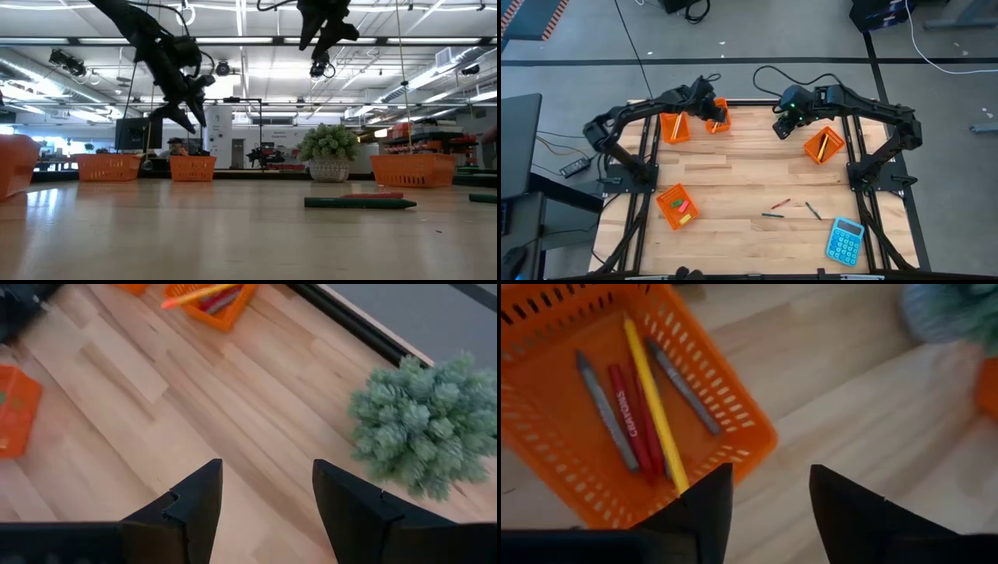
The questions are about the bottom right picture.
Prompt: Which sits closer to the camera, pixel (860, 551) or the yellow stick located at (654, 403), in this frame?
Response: pixel (860, 551)

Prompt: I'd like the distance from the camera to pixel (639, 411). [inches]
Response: approximately 7.8 inches

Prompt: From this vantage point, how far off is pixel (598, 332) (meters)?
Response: approximately 0.191 meters

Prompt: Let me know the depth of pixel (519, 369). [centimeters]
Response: approximately 17.1 centimeters

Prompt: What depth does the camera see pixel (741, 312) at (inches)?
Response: approximately 9.5 inches

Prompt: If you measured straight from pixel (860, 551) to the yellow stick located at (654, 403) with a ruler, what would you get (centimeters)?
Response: approximately 16.1 centimeters

